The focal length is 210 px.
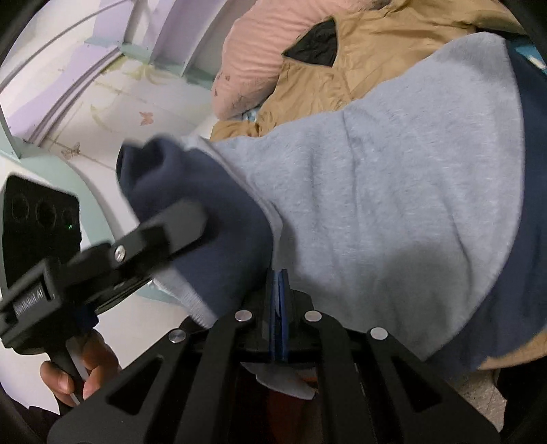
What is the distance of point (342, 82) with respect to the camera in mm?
263

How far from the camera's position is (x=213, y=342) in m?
0.06

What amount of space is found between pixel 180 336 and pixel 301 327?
0.05 meters

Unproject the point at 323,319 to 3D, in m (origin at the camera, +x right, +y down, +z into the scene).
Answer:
(0.020, 0.038, 0.074)

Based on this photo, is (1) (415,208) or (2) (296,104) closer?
(1) (415,208)

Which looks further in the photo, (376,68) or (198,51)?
(198,51)

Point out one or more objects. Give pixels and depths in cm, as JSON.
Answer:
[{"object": "sweatshirt", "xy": [393, 191], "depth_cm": 12.2}]

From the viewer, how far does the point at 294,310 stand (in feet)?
0.27

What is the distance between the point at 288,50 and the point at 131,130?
2.515 ft

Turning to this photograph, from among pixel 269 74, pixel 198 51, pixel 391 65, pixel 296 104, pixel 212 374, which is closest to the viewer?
pixel 212 374

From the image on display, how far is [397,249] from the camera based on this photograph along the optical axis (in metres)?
0.11

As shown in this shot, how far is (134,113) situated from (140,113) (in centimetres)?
3.3

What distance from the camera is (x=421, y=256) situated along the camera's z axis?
101mm

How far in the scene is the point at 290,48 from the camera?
337 millimetres

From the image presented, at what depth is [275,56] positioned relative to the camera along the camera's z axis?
0.39 metres

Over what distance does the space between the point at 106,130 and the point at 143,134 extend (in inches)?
7.44

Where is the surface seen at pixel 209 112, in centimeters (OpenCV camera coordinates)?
(-34.3, -59.6, 99.0)

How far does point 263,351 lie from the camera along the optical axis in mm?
62
